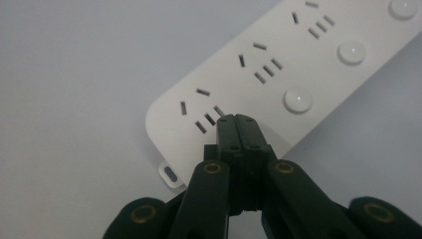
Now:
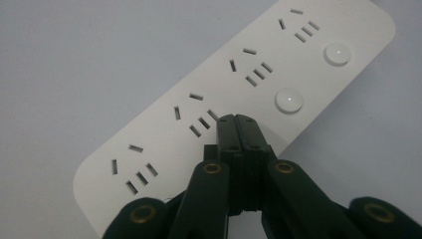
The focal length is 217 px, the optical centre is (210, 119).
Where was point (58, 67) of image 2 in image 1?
[111, 22]
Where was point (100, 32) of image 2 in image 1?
out of view
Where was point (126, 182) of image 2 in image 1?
[195, 122]
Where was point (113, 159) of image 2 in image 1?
[182, 101]
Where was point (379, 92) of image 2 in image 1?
out of view
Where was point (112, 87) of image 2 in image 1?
[165, 42]
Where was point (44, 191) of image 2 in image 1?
[105, 136]
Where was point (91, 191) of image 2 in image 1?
[162, 129]
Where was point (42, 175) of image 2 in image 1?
[102, 122]
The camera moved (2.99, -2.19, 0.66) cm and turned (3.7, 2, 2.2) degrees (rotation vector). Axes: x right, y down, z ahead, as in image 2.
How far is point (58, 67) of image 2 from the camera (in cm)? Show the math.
Same point in image 1: (111, 22)
Lens distortion: small
Corrected for the turn = (111, 22) rotated by (-3.7, -2, -2.2) degrees = (101, 41)
Shift in x = 101 - 58 = 43 px
Pixels from centre = 101 - 210 = -109 px
Depth = (focal length * move right - pixels from centre * move ahead) / shift = (217 * 2.99 - (-109) * 0.66) / 43 = (648.83 - (-71.94)) / 43 = 720.77 / 43 = 16.8 cm
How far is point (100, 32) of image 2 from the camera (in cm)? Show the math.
Same point in image 1: out of view, so can't triangulate
Depth by eye ≈ 17.1 cm
